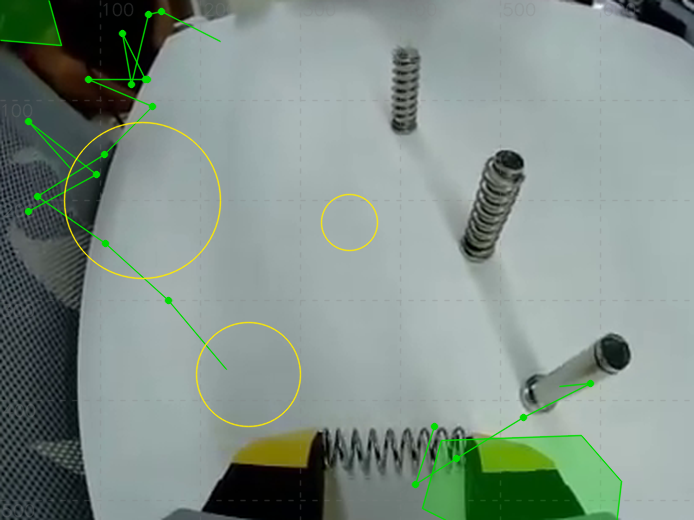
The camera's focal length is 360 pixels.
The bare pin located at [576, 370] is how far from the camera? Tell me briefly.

I'd estimate 8.9 cm.

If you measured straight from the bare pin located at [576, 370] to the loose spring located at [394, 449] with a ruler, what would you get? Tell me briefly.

It's about 7.2 cm.

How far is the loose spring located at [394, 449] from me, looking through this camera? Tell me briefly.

Around 12.0 cm.

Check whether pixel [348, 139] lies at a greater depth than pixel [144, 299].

Yes.

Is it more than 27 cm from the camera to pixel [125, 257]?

No.

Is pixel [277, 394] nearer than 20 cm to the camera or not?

Yes.

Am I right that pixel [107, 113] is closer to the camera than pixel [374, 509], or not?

No.

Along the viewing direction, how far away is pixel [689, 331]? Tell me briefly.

Somewhere near 12.7 cm.

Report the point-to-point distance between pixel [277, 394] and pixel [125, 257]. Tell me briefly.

Roughly 12.6 cm in a straight line.

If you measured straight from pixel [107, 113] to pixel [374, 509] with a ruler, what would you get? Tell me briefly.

That's roughly 77.4 cm.

